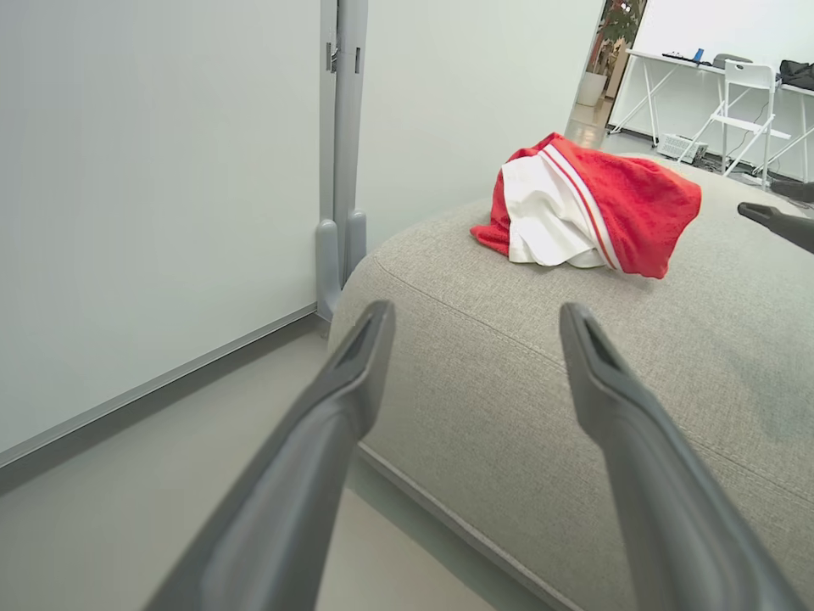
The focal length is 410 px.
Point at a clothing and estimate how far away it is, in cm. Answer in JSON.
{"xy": [593, 209], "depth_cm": 39.6}
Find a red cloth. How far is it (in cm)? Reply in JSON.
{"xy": [646, 198], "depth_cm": 38.3}
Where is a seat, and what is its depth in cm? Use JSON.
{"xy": [748, 75], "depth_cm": 225.8}
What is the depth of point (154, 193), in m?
0.452
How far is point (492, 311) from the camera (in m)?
0.374
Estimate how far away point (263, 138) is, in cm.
53.4
